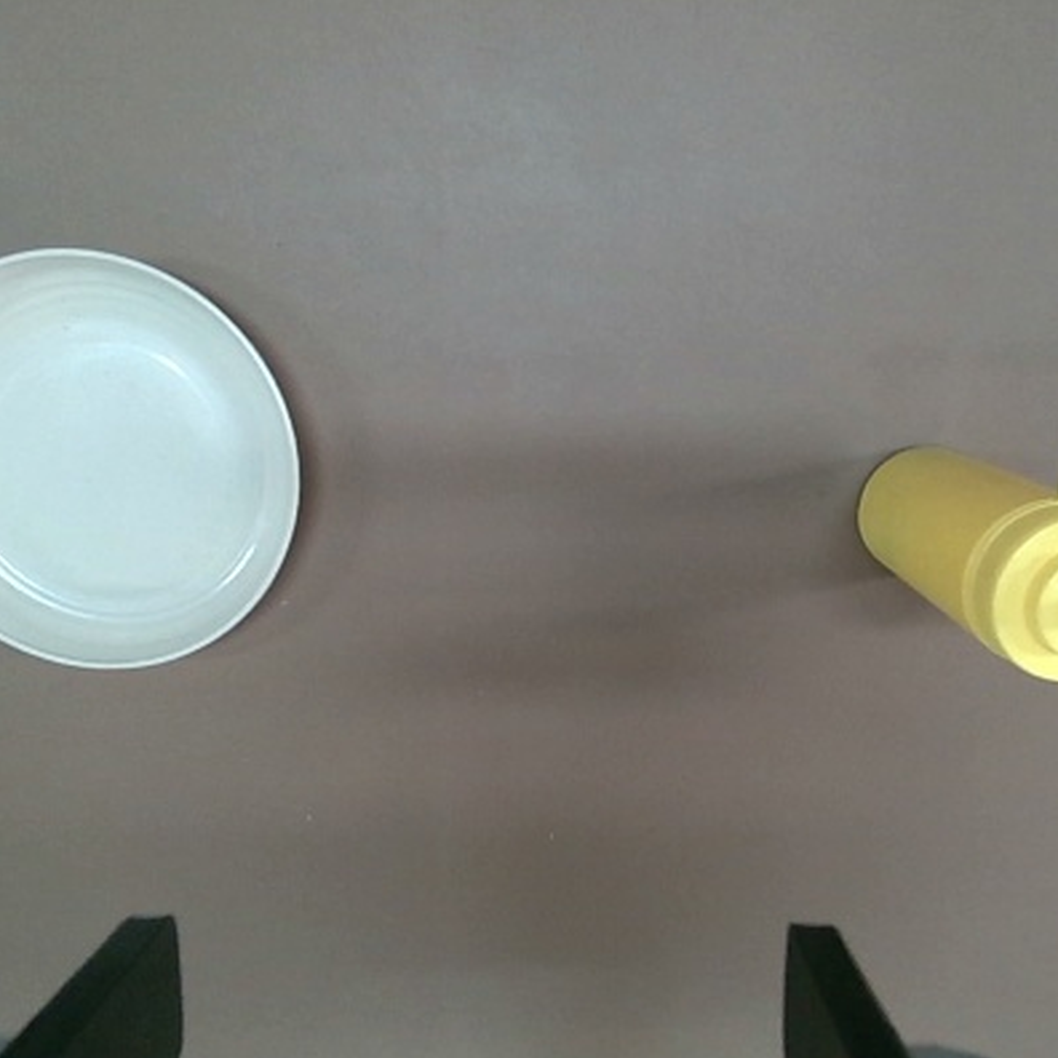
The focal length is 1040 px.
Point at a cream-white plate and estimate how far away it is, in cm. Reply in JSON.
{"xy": [86, 447], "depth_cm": 50.0}
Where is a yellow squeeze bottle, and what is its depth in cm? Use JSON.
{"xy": [1037, 570], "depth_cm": 35.5}
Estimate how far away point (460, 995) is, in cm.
58.7
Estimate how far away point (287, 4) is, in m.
0.46
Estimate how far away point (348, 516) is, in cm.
51.5
